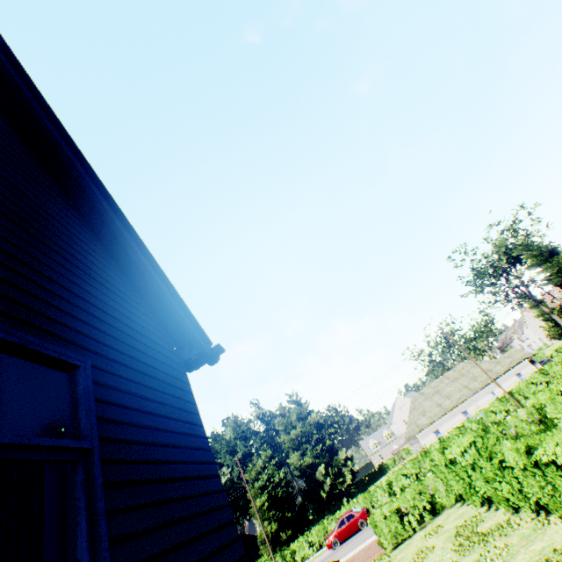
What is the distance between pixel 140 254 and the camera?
424cm

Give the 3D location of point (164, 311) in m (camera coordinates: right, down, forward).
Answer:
(-1.91, 0.50, 4.61)

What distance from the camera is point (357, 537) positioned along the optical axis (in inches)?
958

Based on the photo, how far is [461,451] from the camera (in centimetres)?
1276

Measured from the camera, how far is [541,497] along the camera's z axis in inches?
367

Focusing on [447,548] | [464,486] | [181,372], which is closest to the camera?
[181,372]

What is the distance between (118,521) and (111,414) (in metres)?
0.79

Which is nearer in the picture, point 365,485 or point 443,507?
point 443,507

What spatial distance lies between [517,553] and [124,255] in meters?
14.2

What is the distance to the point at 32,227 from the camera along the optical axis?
2.87 m

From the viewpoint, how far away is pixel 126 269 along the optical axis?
14.3 ft

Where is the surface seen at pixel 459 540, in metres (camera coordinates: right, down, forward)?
(7.70, 11.18, 12.10)

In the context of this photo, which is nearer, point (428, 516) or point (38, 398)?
point (38, 398)

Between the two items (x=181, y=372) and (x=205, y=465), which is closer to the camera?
(x=205, y=465)

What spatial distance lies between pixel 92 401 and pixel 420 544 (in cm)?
1956

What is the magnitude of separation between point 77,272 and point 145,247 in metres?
1.28

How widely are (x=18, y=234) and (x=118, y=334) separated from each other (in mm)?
1358

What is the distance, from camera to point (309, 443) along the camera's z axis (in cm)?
6322

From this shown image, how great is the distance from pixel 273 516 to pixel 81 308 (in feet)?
168

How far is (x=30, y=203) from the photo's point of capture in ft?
10.1

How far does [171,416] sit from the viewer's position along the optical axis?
3.35 metres

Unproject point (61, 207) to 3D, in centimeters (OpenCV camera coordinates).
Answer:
(-287, -96, 367)

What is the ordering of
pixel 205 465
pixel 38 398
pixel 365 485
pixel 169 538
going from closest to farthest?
pixel 169 538 < pixel 205 465 < pixel 38 398 < pixel 365 485
